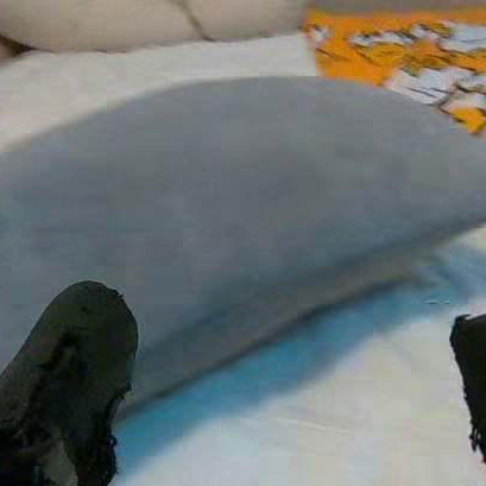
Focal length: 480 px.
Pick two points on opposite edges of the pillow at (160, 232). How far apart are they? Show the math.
Real span ≈ 16.0 cm
Opposite edges: (104, 112), (222, 362)
Span in the image = √((222 - 104)² + (362 - 112)²) = 276 px
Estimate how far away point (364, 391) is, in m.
0.308
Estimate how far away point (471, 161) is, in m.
0.303
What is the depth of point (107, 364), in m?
0.084
